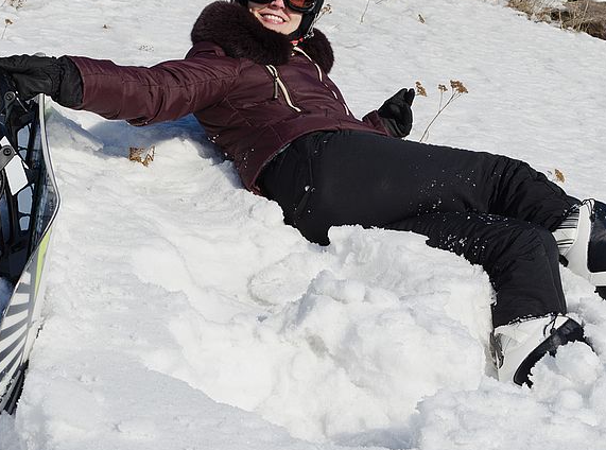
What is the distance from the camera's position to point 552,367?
2.29 m

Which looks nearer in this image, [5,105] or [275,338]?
[275,338]

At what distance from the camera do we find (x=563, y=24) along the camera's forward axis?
797cm

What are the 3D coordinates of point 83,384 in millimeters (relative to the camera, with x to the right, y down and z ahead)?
(-519, 377, 1879)

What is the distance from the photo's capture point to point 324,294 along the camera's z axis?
244 cm

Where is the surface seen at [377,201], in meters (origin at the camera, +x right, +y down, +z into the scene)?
(0.27, -0.09, 2.92)

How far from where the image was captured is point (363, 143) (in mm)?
3031

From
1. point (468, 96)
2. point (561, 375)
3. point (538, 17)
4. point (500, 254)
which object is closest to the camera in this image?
point (561, 375)

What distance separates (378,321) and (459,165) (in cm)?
99

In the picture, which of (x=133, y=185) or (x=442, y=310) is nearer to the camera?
(x=442, y=310)

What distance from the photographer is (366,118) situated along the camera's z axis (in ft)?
12.8

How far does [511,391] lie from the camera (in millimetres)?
2052

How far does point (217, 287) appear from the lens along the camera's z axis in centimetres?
271

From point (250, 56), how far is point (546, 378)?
183 centimetres

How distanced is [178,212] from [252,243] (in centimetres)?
38

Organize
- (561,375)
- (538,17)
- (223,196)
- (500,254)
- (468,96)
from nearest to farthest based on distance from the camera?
(561,375), (500,254), (223,196), (468,96), (538,17)

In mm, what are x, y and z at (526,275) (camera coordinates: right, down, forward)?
(714, 160, 2566)

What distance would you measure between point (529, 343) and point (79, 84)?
1703mm

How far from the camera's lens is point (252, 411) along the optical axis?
212cm

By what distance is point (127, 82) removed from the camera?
2893mm

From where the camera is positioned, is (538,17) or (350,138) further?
(538,17)

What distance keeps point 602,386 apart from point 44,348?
1439 millimetres

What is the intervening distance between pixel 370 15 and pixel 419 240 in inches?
186
